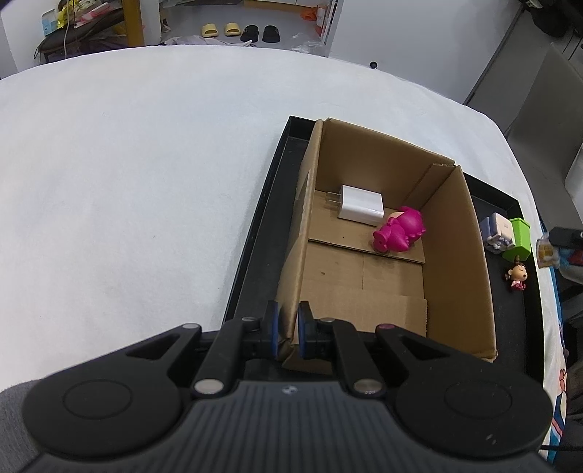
Would cropping away the left half of this picture keep the part of the black tray at 517,311 in view?
yes

If a tool sweeps the white charger rightward in the camera image, does the white charger get closer to the green block at 521,229?
yes

Which of the white charger or the green block at 521,229 does not have the other one to its left, from the camera's view?
the white charger

